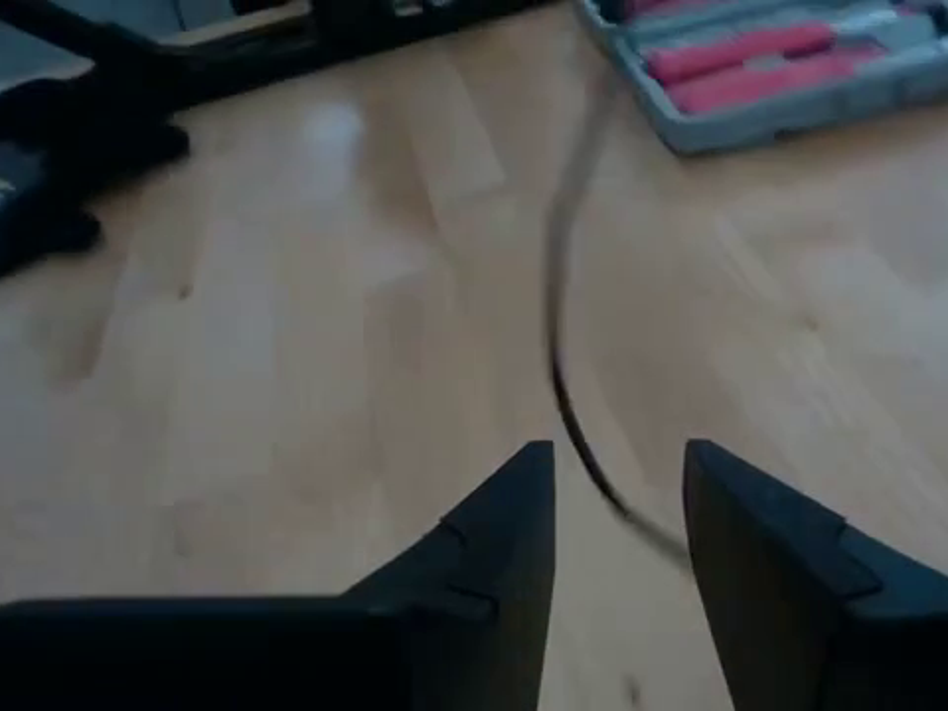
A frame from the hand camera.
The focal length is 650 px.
Is the strip of image to the left of the tool case at (747, 70) narrower than the strip to its right?
no

If this photo were rotated 180 degrees, which side would the grey tool tray at (941, 76) be on, left or right?
left

Compared with panning left, does panning the camera right carry less or more chance of the grey tool tray at (941, 76) blocking the middle of the view?
more

